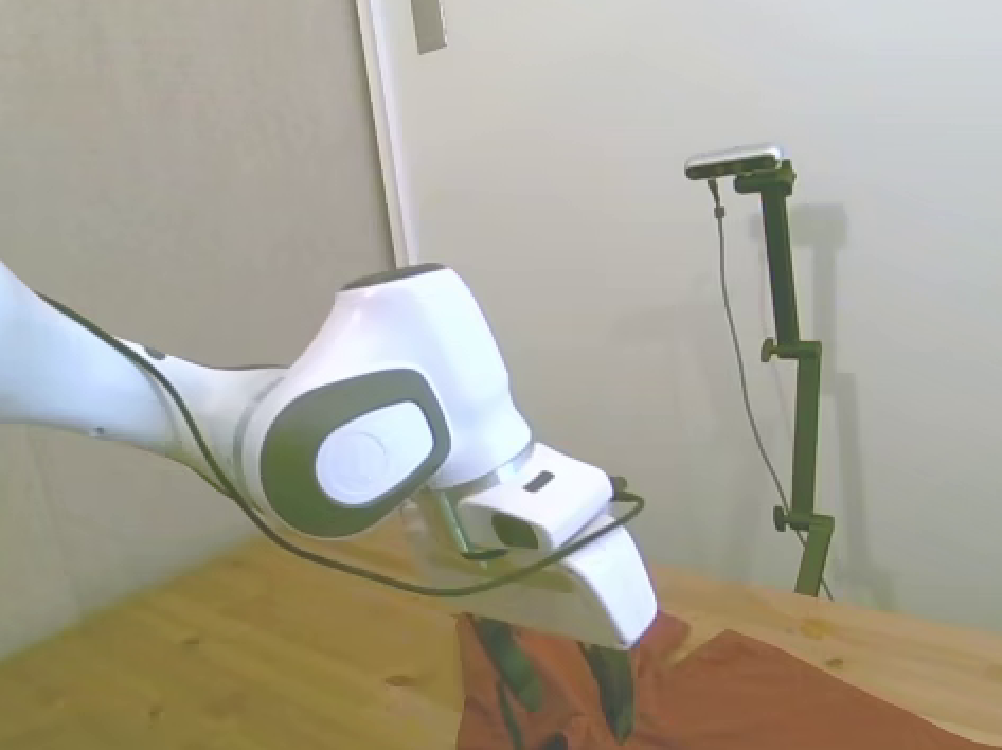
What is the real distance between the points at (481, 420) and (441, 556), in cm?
14.7
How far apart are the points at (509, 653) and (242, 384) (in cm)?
27.7
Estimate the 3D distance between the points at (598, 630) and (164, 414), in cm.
29.9
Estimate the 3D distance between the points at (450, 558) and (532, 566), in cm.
8.6
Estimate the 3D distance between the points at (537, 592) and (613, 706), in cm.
9.6
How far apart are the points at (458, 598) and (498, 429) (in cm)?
16.6
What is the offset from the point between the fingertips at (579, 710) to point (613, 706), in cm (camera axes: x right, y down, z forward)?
1.6, -2.2, -5.4
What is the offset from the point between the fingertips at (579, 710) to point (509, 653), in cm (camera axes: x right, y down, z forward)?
-5.0, -3.9, 1.0
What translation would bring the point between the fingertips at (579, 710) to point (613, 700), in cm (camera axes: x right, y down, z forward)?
1.5, -2.8, -5.7
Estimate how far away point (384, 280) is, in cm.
48.8
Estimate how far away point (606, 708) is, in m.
0.568
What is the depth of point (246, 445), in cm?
47.4
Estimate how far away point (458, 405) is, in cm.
49.9
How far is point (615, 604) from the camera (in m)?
0.494
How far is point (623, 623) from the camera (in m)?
0.498
